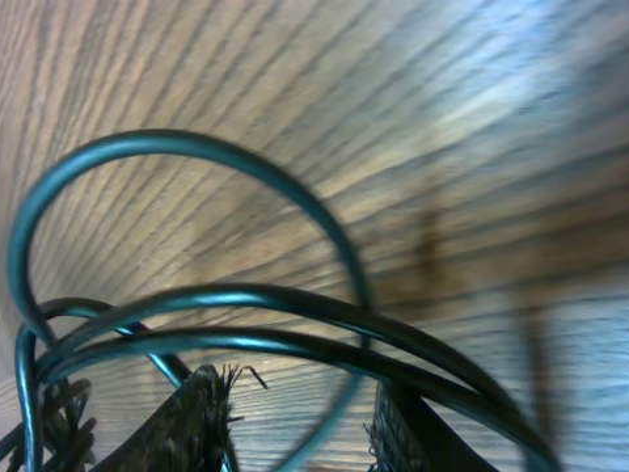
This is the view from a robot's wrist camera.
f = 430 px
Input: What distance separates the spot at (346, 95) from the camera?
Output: Approx. 4.3 inches
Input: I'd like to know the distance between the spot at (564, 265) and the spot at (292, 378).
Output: Approx. 4.1 inches
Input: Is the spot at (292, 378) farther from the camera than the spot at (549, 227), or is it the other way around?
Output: The spot at (292, 378)
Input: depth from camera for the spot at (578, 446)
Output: Approx. 4.2 inches
